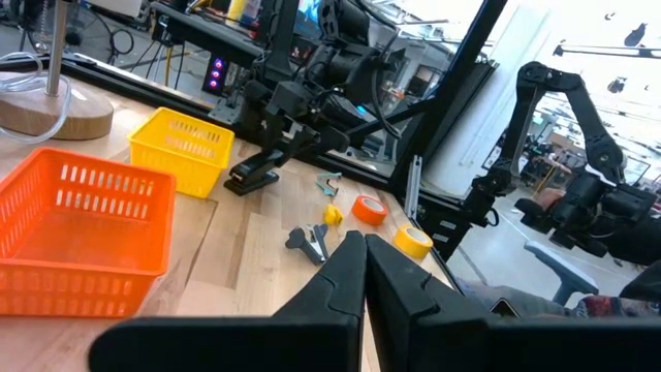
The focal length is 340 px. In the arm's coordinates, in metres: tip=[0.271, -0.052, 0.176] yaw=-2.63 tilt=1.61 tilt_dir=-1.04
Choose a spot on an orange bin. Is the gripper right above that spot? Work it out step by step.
Orange bin: at (88, 206)
Going straight down, the gripper lands: below the picture
Gap right in the picture ≈ -0.203 m
Gap up in the picture ≈ 0.202 m
Picture right, in the arm's axes = (cos(yaw), sin(yaw)) = (cos(-2.63), sin(-2.63)) = (-0.872, -0.490)
Picture up, in the arm's axes = (-sin(yaw), cos(yaw)) = (0.490, -0.872)
Move = gap right × picture right + gap up × picture up = -0.203 × (-0.872, -0.490) + 0.202 × (0.490, -0.872) = (0.276, -0.077) m
Goal = tip + move = (0.271, -0.052) + (0.276, -0.077) = (0.547, -0.129) m
Length of the move = √(0.276² + (-0.077)²) = 0.287 m
Lined up (within 0.02 m)? 0.287 ≥ 0.02, so no
